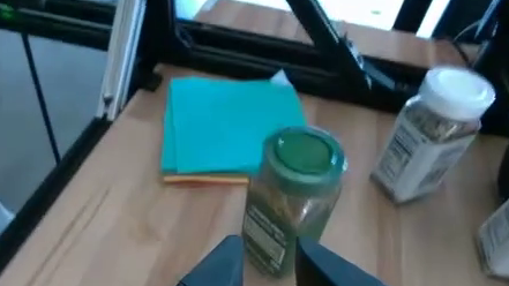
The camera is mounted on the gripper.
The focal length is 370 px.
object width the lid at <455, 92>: 1.7 in
